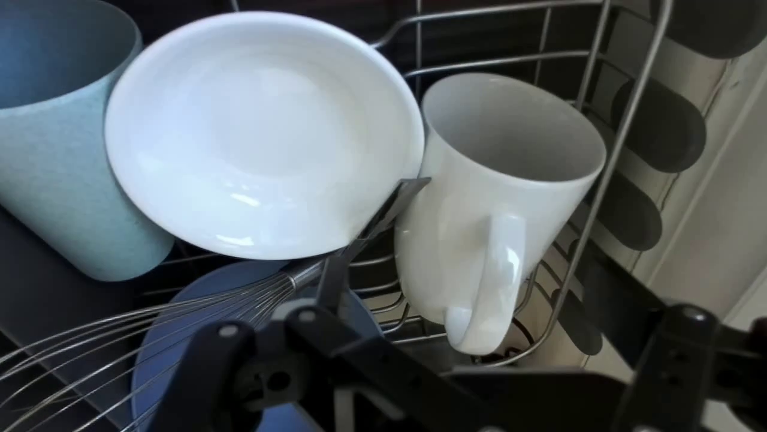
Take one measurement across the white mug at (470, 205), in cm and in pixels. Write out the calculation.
Physical size ≈ 15.6 cm
Edge pixels: (410, 309), (539, 88)
Apparent size = √((539 − 410)² + (309 − 88)²) = 256 px
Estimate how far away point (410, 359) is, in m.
0.091
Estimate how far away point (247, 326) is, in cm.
11.1
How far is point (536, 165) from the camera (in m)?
0.256
